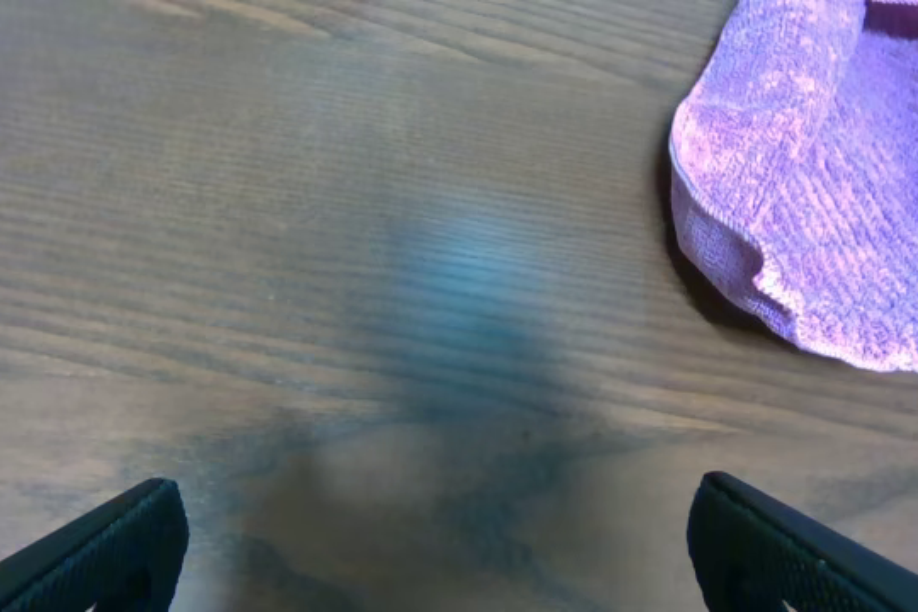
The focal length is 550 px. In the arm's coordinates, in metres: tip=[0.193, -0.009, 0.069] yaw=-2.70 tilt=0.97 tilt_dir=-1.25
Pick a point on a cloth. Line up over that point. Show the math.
Cloth: at (818, 138)
Going straight down, the gripper lands at: (378, 546)
Gap right in the image ~ 0.214 m
Gap up in the image ~ 0.195 m
Image right, in the arm's axes = (cos(yaw), sin(yaw)) = (cos(-2.70), sin(-2.70)) = (-0.904, -0.427)
Image up, in the arm's axes = (-sin(yaw), cos(yaw)) = (0.427, -0.904)
Move = gap right * image right + gap up * image up = 0.214 * (-0.904, -0.427) + 0.195 * (0.427, -0.904) = (-0.110, -0.268) m
Target = tip + move = (0.193, -0.009) + (-0.110, -0.268) = (0.083, -0.277) m
Length of the move = sqrt((-0.110)**2 + (-0.268)**2) = 0.290 m
Lined up already (within 0.02 m)? 0.290 >= 0.02, so no
